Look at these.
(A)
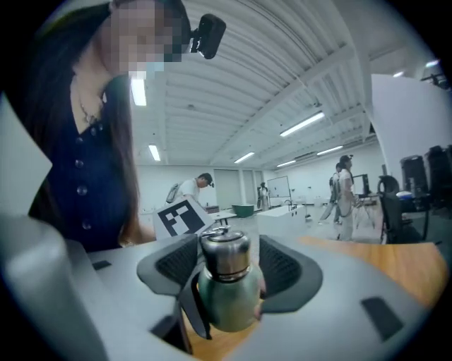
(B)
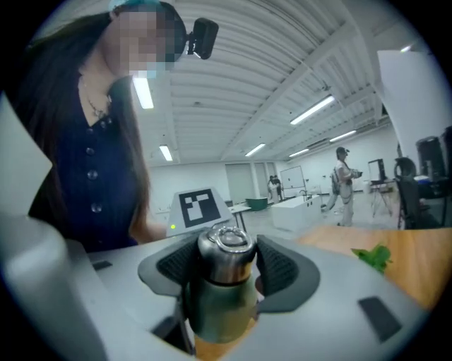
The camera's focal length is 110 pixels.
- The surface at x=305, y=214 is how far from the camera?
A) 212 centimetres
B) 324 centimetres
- A
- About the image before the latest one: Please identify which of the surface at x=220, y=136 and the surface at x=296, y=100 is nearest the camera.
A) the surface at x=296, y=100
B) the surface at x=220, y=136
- A
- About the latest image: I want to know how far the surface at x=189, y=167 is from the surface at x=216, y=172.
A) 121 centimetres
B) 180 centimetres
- A
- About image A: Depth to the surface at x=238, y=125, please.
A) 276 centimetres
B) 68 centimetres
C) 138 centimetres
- A
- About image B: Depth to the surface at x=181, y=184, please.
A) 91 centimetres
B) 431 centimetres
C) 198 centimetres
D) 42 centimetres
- B
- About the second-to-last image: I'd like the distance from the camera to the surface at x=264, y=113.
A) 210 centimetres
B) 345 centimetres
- A
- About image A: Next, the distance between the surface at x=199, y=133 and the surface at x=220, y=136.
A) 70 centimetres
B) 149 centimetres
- A
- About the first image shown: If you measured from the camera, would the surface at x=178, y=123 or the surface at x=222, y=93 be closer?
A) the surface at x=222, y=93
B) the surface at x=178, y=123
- A
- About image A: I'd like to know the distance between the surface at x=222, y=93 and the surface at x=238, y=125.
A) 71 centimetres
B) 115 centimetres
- B
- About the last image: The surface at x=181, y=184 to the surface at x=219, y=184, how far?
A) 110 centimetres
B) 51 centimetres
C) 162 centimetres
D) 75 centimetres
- C
